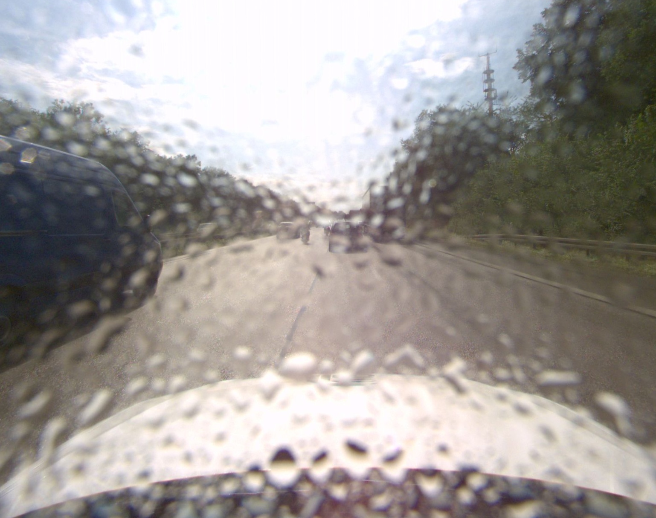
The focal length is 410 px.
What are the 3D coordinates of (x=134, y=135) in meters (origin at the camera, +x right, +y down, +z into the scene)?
(-33.18, -21.08, 70.11)

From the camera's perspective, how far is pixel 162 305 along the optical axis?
7.53 meters

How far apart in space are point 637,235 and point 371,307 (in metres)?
13.7

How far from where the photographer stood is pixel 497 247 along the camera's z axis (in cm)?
2074

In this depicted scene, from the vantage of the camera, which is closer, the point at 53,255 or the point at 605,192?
the point at 53,255

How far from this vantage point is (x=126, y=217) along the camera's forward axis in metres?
7.59

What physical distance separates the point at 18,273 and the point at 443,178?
48.8 meters

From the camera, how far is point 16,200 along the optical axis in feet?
16.7

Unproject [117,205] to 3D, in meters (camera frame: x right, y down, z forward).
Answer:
(-3.72, -0.95, 7.35)

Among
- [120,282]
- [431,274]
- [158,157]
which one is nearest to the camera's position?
[120,282]

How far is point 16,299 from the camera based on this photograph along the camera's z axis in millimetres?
5039

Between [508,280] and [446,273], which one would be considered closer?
[508,280]

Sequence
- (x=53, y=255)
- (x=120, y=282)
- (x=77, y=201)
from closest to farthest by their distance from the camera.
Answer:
1. (x=53, y=255)
2. (x=77, y=201)
3. (x=120, y=282)

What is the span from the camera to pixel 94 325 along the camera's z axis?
650 cm

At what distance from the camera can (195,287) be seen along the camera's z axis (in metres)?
9.92

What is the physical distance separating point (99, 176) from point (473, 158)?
49.1 metres

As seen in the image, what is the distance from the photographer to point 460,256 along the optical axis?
16762 mm

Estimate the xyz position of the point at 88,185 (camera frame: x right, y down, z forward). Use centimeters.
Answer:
(-379, -117, 655)

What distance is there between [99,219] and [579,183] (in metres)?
20.1

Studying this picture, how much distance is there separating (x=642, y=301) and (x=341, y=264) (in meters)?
8.57

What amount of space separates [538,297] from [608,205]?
12.1 m

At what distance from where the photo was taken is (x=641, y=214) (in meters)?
15.1

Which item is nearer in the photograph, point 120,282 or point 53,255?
point 53,255
